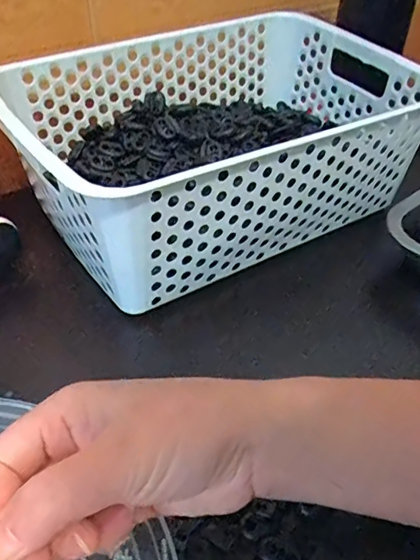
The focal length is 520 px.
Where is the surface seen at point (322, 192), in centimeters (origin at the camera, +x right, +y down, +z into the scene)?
(8.4, -6.5, 38.7)

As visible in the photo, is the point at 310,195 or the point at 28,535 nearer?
the point at 28,535

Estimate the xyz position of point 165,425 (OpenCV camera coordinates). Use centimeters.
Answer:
(-1.6, 5.2, 18.6)

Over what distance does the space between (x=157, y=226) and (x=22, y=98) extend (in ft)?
0.686

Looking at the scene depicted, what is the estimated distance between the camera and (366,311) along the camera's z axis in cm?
42.4

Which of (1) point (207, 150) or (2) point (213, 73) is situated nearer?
(1) point (207, 150)

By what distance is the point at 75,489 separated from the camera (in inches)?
6.66

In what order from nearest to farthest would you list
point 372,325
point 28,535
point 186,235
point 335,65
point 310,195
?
point 28,535, point 186,235, point 310,195, point 372,325, point 335,65

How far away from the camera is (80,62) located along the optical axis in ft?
1.482

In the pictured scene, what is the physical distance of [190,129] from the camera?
448 mm

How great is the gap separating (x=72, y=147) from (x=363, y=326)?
299 mm

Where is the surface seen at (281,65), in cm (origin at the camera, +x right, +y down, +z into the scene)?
(7.6, -22.6, 55.2)

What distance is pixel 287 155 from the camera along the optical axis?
338mm

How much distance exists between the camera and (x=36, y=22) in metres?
0.459

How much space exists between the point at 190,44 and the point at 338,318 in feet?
0.958

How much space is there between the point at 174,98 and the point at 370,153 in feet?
0.695

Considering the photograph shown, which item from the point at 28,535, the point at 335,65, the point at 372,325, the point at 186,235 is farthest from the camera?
the point at 335,65

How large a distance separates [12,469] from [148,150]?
11.59 inches

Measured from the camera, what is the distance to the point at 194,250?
0.348 metres

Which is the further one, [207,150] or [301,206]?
[207,150]

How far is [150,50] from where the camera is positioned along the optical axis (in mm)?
482

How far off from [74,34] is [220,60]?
0.139m

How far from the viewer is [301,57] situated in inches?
21.23
